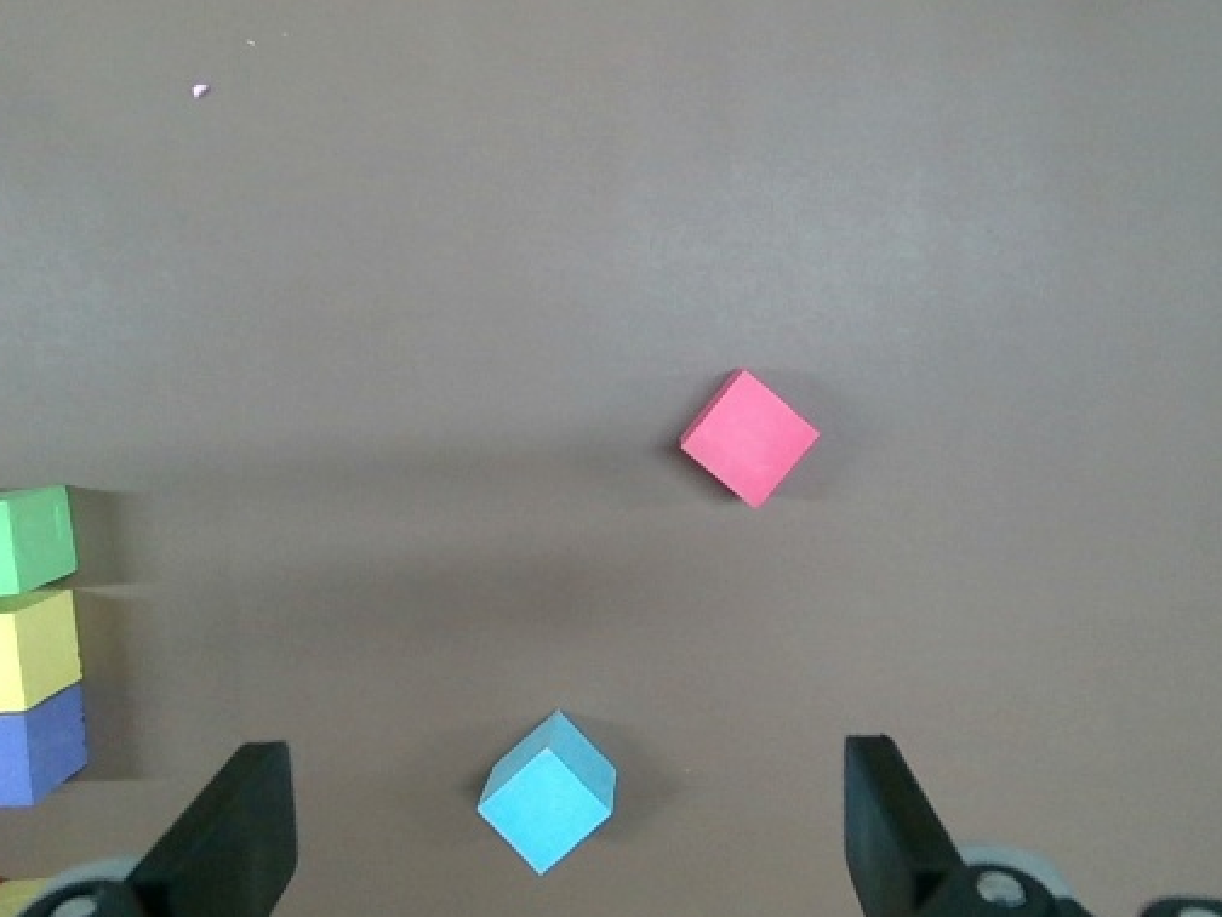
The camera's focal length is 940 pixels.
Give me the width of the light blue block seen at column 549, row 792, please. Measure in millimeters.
about 78 millimeters
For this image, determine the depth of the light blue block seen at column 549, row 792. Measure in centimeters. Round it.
about 57 centimeters
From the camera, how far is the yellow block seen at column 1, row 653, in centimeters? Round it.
about 57 centimeters
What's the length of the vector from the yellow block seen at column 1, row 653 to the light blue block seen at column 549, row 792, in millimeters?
about 348 millimeters
